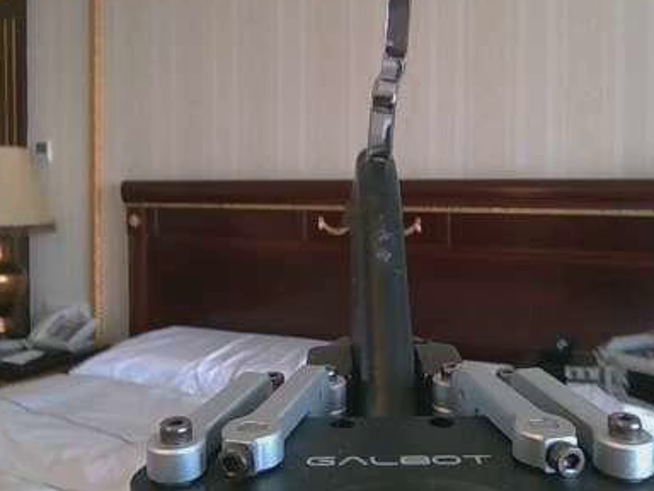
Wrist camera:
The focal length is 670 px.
Operator: At what distance from the camera does the spot at (24, 253) appear?
[1] 9.4 ft [2] 2.5 ft [3] 4.8 ft
Robot: 1
Operator: I need the depth offset of the spot at (232, 11) relative to the spot at (639, 227), please.
[1] 1.8 ft [2] 7.2 ft [3] 3.6 ft [4] 14.2 ft
Robot: 1
Operator: How far does the spot at (94, 326) lie from the point of view of this shot?
[1] 8.3 ft [2] 4.7 ft
Robot: 1
Operator: How far is the spot at (227, 184) from where the picture was taken?
[1] 7.6 ft [2] 4.5 ft
Robot: 1
Operator: The spot at (527, 50) is how far from the camera?
[1] 11.5 ft [2] 38.1 ft [3] 21.0 ft [4] 6.3 ft
Robot: 4
Operator: How long would a straight line from the spot at (232, 11) to the spot at (639, 227) be?
[1] 3.2 ft [2] 12.4 ft [3] 7.9 ft [4] 5.0 ft
Robot: 4
